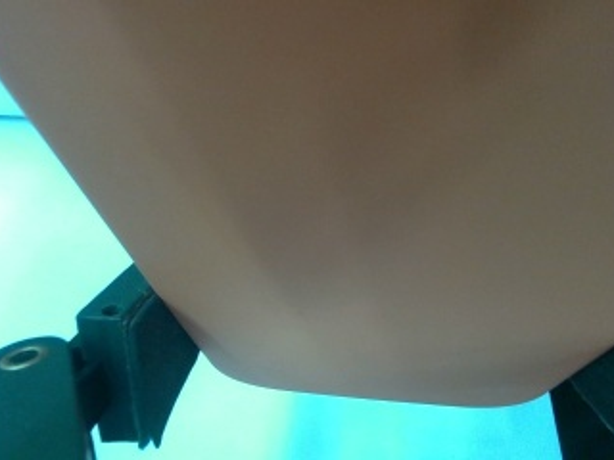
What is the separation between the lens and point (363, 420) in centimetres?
15.8

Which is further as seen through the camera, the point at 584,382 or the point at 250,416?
the point at 250,416

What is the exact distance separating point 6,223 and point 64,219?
0.03 m

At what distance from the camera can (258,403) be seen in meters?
0.17

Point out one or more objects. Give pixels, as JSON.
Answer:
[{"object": "case", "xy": [378, 192]}]

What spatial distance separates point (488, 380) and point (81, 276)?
19.0 centimetres

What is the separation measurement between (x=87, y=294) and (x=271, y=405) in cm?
10.3

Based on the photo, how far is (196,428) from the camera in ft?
0.53

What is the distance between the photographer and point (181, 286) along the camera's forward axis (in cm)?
7.3

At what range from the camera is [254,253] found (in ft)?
0.20

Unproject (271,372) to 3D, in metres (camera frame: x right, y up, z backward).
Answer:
(-0.008, -0.032, -0.094)

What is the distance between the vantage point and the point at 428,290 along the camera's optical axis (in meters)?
0.06

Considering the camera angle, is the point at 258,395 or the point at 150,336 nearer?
the point at 150,336

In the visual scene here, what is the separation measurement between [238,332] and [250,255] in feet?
0.09

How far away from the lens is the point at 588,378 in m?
0.07

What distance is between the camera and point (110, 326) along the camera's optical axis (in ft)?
0.23

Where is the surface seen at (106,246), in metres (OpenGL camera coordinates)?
(-0.101, -0.008, -0.214)
